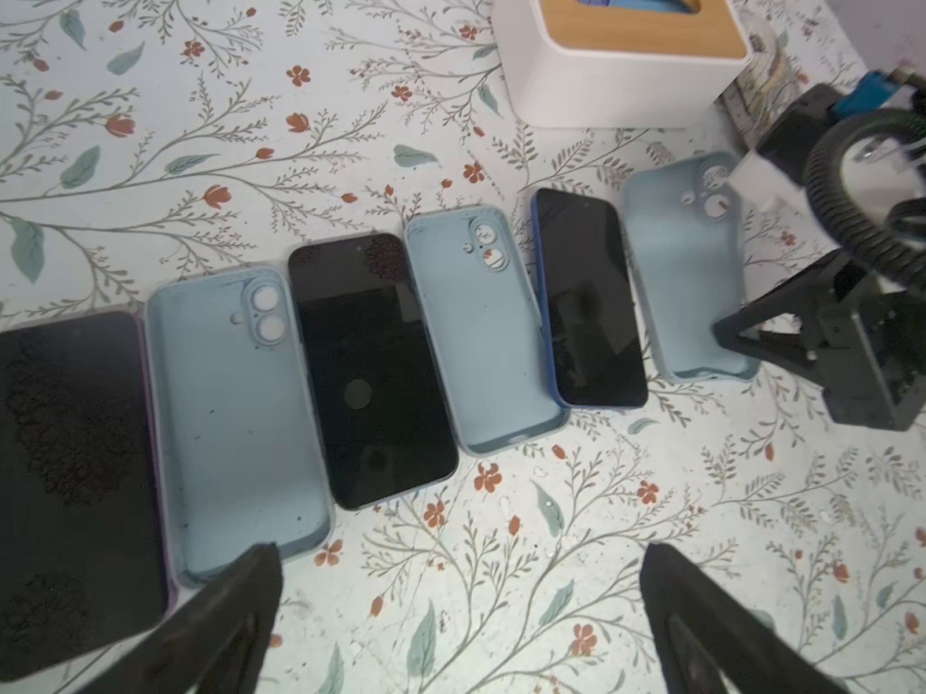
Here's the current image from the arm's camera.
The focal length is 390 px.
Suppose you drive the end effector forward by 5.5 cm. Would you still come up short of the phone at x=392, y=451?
Yes
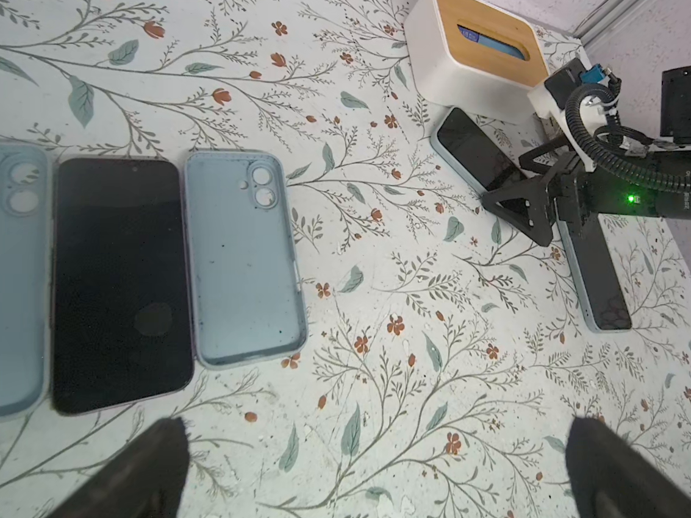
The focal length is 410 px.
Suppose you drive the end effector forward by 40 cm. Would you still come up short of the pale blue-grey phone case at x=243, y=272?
No
